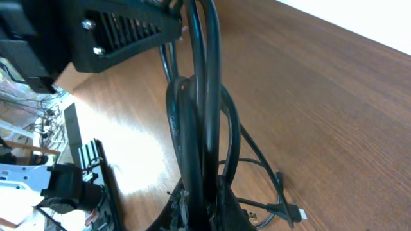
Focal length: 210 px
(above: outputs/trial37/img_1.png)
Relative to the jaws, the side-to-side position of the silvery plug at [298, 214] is 169 mm to the right.
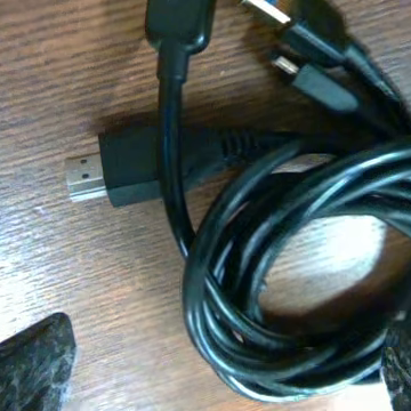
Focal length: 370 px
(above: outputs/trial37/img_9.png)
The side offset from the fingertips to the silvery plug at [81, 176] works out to 39 mm to the left.
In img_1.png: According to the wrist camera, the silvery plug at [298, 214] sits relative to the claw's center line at 247 mm down.
